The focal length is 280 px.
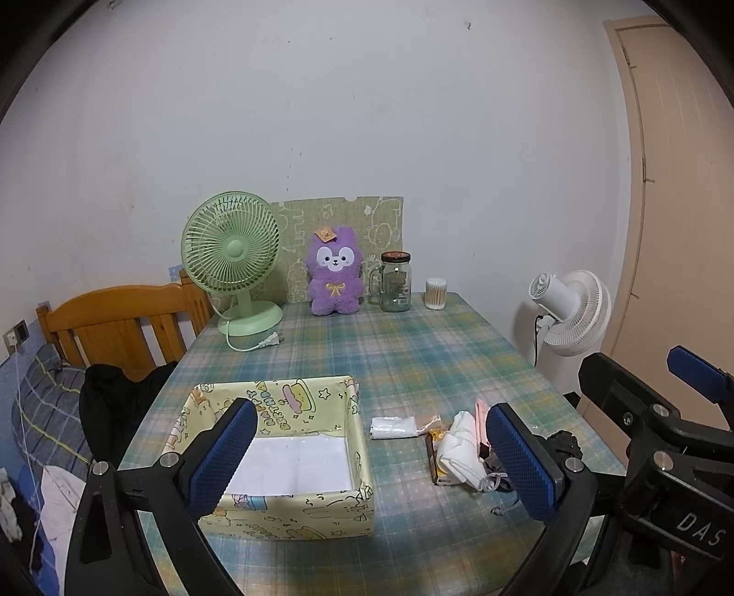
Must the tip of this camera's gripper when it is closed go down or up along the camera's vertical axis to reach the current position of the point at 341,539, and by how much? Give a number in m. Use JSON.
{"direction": "down", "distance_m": 0.183}

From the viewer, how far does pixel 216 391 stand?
11.52 inches

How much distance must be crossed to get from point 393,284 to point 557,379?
1037 millimetres

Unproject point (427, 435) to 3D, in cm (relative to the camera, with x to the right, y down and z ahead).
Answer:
(7.4, 14.7, 33.8)

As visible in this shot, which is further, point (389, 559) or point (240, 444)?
point (389, 559)

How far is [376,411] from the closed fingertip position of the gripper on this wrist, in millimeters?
284

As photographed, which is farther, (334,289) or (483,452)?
(334,289)

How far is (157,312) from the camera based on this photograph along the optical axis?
67.6 cm

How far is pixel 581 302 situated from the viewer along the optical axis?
68.4 cm

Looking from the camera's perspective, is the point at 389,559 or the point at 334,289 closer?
the point at 389,559

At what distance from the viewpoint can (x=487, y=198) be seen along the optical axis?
73.0 centimetres

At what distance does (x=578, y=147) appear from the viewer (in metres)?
0.668

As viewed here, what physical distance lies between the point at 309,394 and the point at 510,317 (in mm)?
842

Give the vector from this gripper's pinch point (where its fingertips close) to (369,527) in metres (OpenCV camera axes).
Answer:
(0.000, 0.154, 0.079)

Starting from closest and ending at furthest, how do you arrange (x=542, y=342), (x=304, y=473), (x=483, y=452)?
1. (x=483, y=452)
2. (x=304, y=473)
3. (x=542, y=342)

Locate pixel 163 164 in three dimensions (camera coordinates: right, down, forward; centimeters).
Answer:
(-57.3, -43.3, 53.2)

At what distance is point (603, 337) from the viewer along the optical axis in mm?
1027

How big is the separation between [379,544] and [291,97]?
2.892ft

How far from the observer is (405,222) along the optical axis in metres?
0.731

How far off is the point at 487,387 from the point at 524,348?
70.3 cm

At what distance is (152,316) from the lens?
67.8cm

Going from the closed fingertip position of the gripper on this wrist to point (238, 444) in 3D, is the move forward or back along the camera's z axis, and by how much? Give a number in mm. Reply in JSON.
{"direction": "back", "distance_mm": 39}

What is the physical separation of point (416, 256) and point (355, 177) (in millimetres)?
277

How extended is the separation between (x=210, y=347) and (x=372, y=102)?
2.376 feet

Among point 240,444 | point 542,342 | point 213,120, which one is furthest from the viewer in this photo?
point 542,342

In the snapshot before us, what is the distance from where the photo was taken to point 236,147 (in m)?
0.568

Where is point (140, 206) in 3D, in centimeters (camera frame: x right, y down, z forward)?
(-66.7, -33.4, 56.2)
